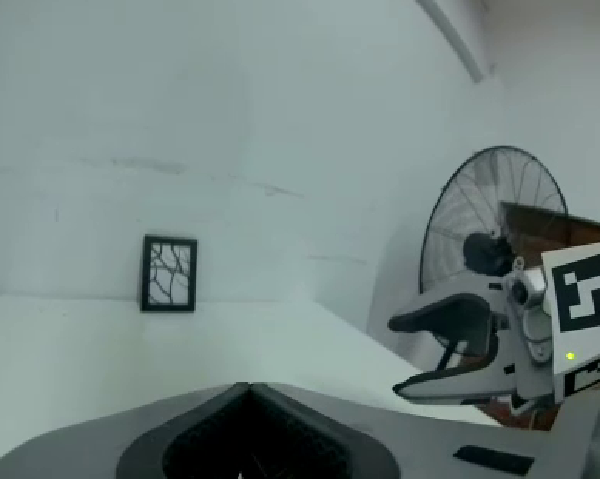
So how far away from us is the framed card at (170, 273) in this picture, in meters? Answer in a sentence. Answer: As far as I can tell, the framed card at (170, 273) is 0.415 m from the camera.
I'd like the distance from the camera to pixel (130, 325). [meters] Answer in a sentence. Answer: The distance between the camera and pixel (130, 325) comes out to 0.311 m.
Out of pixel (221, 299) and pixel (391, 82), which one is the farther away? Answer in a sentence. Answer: Seen from the camera, of pixel (221, 299) and pixel (391, 82) the further one is pixel (391, 82).
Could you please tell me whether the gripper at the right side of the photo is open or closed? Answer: It is open.
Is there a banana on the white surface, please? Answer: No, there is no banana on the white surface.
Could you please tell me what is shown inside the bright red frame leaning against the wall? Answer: The frame is actually black rather than red, and it holds a pattern of dark branching lines on a pale background.
